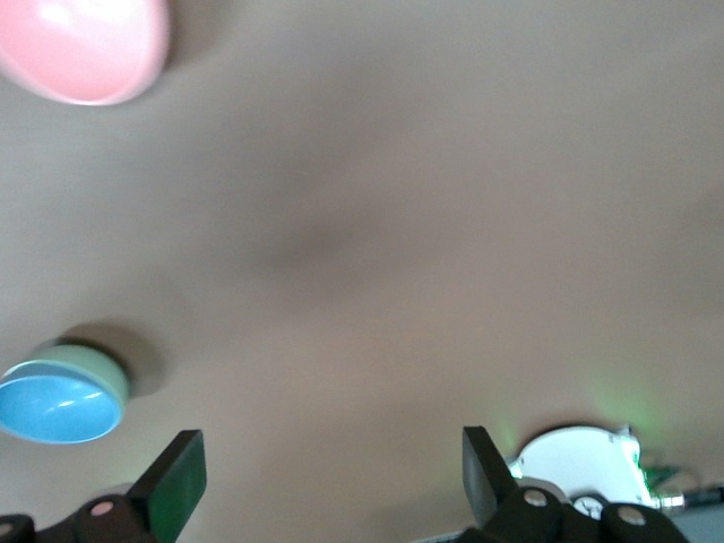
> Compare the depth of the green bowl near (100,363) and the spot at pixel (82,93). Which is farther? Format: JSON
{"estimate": "green bowl near (100,363)"}
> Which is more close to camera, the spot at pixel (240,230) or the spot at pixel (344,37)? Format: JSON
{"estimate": "spot at pixel (344,37)"}
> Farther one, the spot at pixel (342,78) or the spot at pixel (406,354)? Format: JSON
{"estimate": "spot at pixel (406,354)"}
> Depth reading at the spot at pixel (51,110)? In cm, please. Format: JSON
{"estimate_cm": 38.8}
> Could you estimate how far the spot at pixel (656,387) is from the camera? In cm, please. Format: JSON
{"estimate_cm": 56.0}
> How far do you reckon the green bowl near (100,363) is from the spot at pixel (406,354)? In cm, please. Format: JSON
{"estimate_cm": 37.0}
